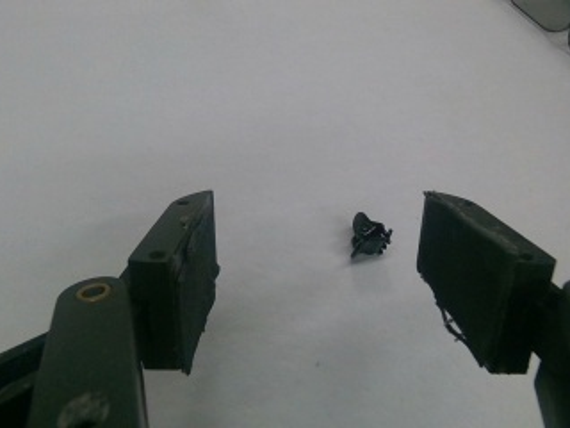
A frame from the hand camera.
Q: How far does the camera sit from the spot at pixel [145, 186] (centimetres)?
A: Roughly 13.9cm
Q: Depth comparison between the spot at pixel [317, 148] and the spot at pixel [501, 98]: which is farther?
A: The spot at pixel [501, 98]
Q: Estimate how far from the lens the spot at pixel [193, 49] is. Answer in centimetres.
A: Roughly 19.0cm
